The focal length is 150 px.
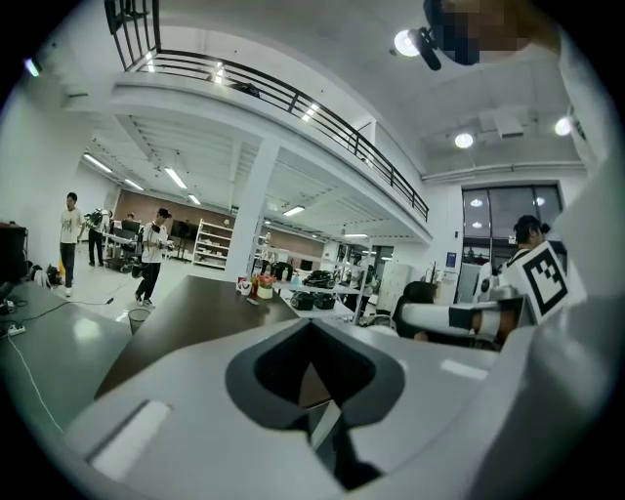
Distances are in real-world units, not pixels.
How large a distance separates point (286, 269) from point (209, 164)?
2.588 meters

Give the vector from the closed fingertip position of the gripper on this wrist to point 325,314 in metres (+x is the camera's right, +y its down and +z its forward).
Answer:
(0.243, 0.874, 1.924)

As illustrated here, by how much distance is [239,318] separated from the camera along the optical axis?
665mm

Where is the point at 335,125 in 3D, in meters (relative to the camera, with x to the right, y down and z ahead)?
(0.434, -2.018, 1.928)

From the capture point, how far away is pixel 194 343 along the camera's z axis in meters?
0.388

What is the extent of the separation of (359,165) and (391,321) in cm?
198.4

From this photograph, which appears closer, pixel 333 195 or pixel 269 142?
pixel 269 142

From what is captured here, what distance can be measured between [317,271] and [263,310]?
4.281ft

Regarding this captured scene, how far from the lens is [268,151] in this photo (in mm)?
1361

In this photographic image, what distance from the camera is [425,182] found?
4250 millimetres

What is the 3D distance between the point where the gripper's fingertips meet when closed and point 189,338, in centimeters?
58.3

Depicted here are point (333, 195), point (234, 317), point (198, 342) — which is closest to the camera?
point (198, 342)

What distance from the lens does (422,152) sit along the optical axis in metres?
3.332

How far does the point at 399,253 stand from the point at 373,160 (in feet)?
11.687

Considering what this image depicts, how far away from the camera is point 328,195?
9.037ft

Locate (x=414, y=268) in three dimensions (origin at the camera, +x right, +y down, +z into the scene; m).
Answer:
(3.497, 0.559, 4.243)

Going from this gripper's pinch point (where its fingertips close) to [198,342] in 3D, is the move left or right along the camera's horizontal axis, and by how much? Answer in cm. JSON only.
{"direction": "left", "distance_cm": 39.6}

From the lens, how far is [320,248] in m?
5.566

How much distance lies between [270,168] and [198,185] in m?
3.455

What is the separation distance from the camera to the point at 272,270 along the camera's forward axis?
188.0cm

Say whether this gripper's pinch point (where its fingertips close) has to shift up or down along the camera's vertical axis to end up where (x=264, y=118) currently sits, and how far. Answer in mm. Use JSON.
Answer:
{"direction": "up", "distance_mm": 1495}

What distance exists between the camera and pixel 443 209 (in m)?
3.733

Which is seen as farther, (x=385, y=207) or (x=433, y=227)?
(x=433, y=227)

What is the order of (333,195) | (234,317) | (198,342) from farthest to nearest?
(333,195)
(234,317)
(198,342)

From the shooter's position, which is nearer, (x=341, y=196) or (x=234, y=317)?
(x=234, y=317)

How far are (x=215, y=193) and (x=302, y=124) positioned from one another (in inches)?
150.95

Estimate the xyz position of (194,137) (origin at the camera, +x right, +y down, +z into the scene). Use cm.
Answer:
(-166.1, -167.3, 151.7)
